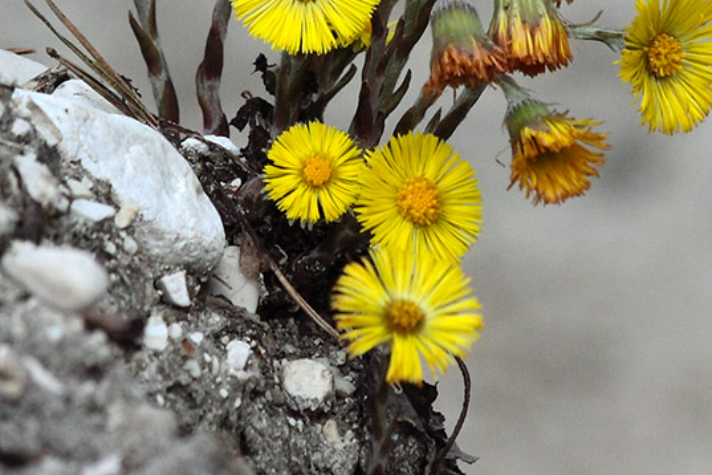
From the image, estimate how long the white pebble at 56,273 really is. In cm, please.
1.7 centimeters.
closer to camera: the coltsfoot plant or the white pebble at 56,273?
The white pebble.
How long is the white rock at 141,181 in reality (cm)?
4.7 centimeters.
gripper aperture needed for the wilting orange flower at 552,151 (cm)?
1.8 centimeters.
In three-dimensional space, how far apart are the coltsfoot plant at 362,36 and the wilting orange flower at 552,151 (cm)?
4.7 centimeters.
